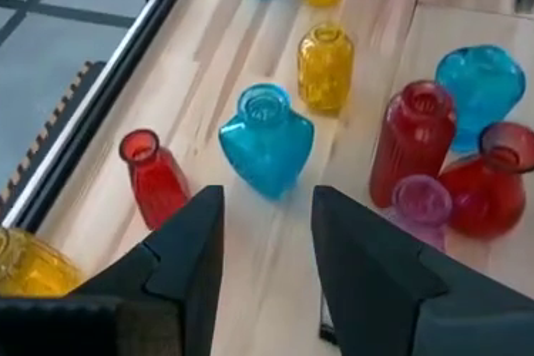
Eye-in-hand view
would 70 centimetres of forward travel leave the gripper short of the slim red vase at (x=158, y=178)
No.
is the slim red vase at (x=158, y=178) on the gripper's right side
No.
